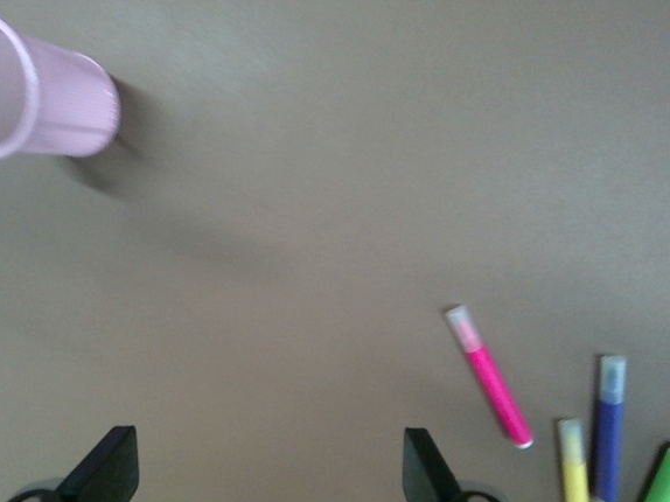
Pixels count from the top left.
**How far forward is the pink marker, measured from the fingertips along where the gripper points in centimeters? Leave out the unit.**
19.8

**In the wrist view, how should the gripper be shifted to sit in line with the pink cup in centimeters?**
left 22.1, then up 19.6

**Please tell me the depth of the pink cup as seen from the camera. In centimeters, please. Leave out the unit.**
35.1

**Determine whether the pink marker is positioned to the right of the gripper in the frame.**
yes

